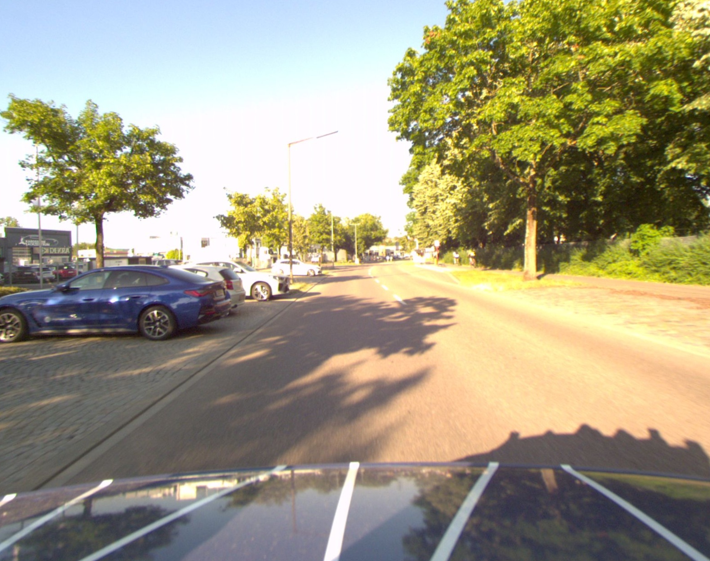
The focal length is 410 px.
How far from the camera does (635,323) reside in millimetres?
9857

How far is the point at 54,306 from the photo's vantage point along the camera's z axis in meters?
7.88

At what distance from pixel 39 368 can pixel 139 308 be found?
1.76 metres

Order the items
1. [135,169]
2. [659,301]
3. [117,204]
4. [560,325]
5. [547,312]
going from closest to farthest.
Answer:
1. [560,325]
2. [547,312]
3. [659,301]
4. [135,169]
5. [117,204]

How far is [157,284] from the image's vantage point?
803 centimetres

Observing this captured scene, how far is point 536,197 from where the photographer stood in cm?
1870

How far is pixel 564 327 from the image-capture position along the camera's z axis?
9899 millimetres

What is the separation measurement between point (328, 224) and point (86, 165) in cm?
4315

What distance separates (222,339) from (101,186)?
10.2 metres

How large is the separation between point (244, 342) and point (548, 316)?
812 cm

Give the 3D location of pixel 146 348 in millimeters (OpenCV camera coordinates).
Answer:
(-4030, 1288, 8036)

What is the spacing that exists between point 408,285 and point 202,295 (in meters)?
17.9

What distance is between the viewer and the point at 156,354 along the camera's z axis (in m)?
7.50

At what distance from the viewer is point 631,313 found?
11220mm

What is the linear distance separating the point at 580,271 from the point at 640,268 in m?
4.62

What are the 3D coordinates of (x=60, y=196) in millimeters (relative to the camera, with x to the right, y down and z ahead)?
(-11612, -3345, 16055)

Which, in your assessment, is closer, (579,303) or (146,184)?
(579,303)

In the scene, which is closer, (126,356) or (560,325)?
(126,356)

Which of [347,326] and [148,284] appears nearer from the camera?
[148,284]

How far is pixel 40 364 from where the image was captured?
688 cm

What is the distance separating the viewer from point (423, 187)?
60.9 metres

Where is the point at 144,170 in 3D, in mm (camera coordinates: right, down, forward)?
(-7988, -4177, 15423)

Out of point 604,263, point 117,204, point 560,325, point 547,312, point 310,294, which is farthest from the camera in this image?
point 604,263
